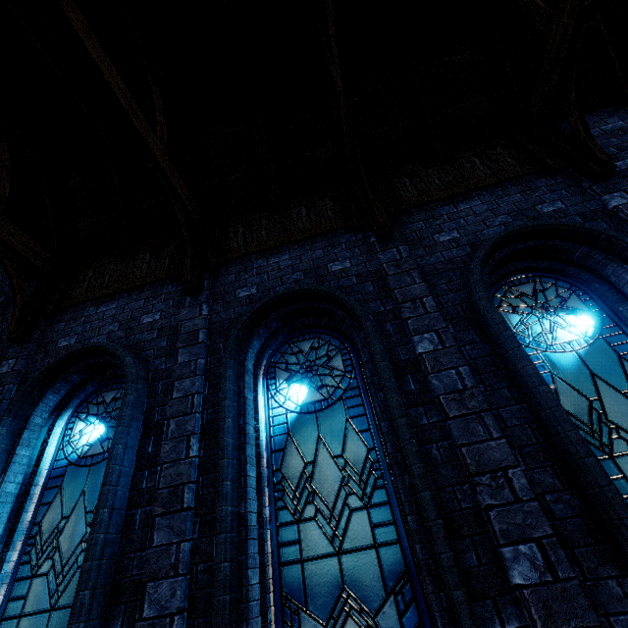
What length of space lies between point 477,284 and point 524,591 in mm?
2666

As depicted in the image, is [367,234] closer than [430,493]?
No

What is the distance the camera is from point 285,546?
306 cm

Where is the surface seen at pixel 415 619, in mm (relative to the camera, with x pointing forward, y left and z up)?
(2566, -830, -2498)

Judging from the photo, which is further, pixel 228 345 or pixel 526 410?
pixel 228 345

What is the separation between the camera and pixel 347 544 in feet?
9.71

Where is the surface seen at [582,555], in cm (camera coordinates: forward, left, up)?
(229, -196, -176)

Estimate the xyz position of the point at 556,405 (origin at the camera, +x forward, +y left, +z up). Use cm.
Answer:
(264, -205, -77)

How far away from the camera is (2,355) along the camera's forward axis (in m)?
5.11

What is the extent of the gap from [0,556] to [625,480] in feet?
21.1

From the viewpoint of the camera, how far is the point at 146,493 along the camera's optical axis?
3271 millimetres

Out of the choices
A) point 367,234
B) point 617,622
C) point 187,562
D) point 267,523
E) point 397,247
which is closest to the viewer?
point 617,622

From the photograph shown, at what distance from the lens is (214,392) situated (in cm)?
380

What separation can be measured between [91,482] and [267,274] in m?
3.51

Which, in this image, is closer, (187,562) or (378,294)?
(187,562)

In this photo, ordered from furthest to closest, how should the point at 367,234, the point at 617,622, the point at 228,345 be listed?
the point at 367,234 > the point at 228,345 > the point at 617,622

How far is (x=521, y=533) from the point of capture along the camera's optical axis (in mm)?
2385

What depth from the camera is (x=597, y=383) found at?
3279 mm

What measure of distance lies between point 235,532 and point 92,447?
2666 mm

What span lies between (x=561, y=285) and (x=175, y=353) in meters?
5.13

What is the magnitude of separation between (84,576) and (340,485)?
7.72 ft

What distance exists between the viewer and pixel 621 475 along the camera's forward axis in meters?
2.80

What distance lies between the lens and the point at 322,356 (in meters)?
4.21
